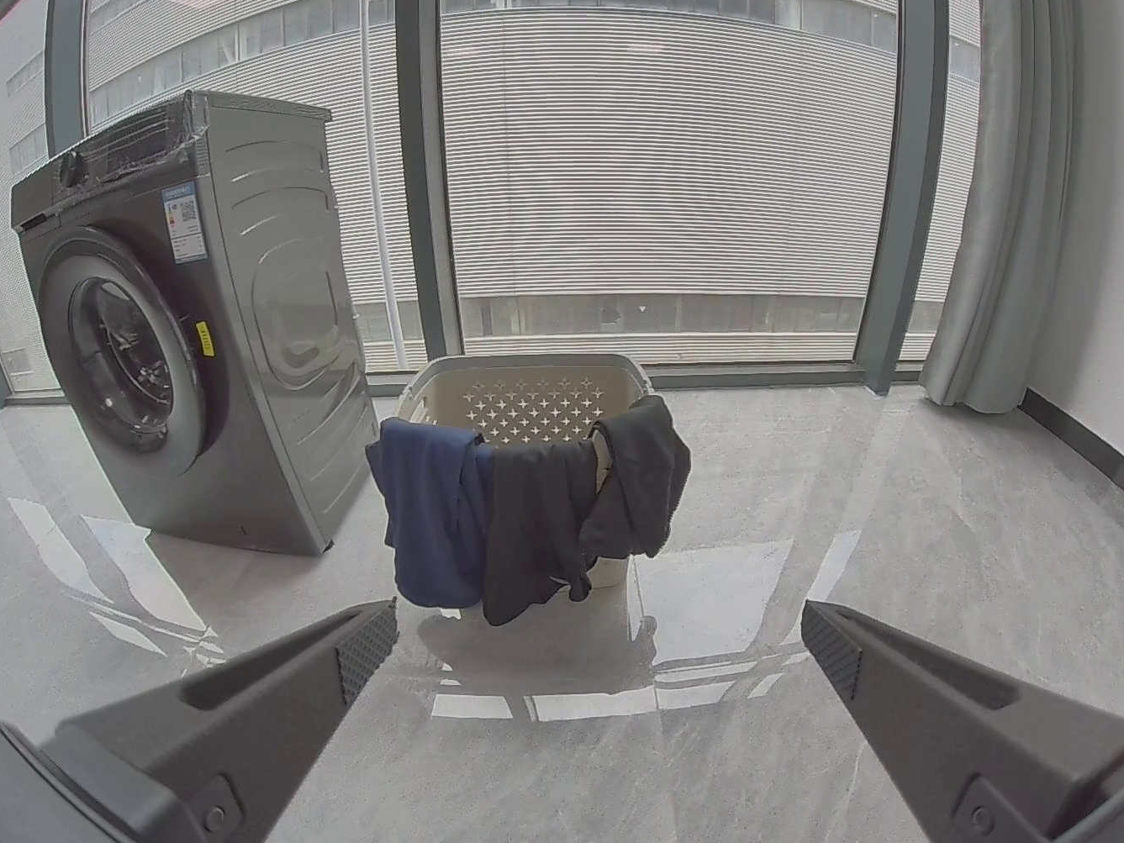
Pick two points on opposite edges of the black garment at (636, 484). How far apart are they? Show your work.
Physical size ≈ 21.5 cm
Edge pixels: (628, 556), (647, 397)
Apparent size = √((647 − 628)² + (556 − 397)²) = 160 px
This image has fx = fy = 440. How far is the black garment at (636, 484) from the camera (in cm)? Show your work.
Distance = focal length × physical size ÷ apparent size = 440 × 21.5 ÷ 160 = 59.1 cm
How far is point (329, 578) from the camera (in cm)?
72.2
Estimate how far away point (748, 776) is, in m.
0.433
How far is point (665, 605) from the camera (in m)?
0.697
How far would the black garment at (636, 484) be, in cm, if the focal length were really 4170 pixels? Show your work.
Distance = focal length × physical size ÷ apparent size = 4170 × 21.5 ÷ 160 = 560.3 cm
